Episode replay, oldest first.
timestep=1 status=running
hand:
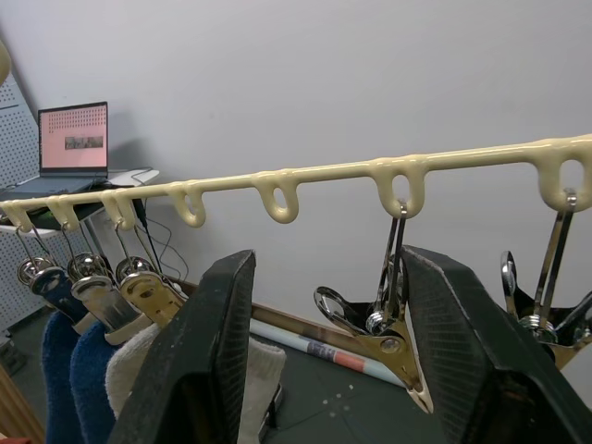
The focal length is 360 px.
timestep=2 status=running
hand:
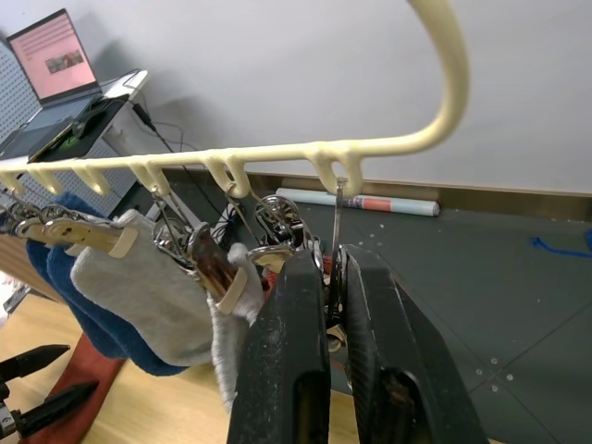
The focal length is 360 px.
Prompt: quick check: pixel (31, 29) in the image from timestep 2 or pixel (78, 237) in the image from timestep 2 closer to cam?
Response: That's pixel (78, 237) in the image from timestep 2.

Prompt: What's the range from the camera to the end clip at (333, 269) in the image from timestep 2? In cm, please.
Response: Roughly 9.5 centimetres from the viewpoint.

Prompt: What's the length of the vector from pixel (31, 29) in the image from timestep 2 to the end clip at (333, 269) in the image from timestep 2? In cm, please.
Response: My estimate is 146.2 centimetres.

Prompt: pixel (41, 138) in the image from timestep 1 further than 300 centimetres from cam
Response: no

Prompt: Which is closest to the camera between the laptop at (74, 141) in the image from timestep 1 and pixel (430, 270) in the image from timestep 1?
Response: Pixel (430, 270) in the image from timestep 1 is the nearer one.

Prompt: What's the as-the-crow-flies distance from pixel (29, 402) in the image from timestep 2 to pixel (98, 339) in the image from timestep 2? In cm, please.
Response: About 23.1 centimetres apart.

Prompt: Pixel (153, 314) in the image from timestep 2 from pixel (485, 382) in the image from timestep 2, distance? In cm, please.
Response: They're about 87.2 centimetres apart.

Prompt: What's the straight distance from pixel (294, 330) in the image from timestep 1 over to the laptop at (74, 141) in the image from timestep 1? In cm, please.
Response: The distance is about 92.5 centimetres.

